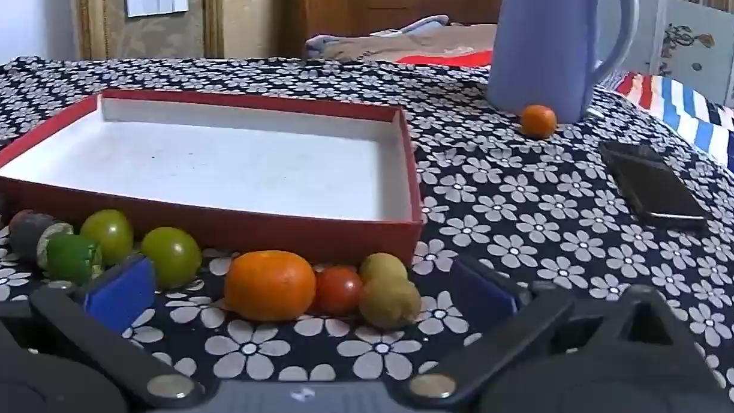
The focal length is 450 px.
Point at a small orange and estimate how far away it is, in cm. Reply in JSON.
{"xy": [266, 284], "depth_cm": 20.4}
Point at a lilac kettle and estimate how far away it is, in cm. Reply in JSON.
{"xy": [543, 57], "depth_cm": 50.3}
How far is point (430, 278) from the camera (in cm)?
24.7
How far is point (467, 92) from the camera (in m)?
0.612
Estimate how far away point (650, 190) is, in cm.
31.8
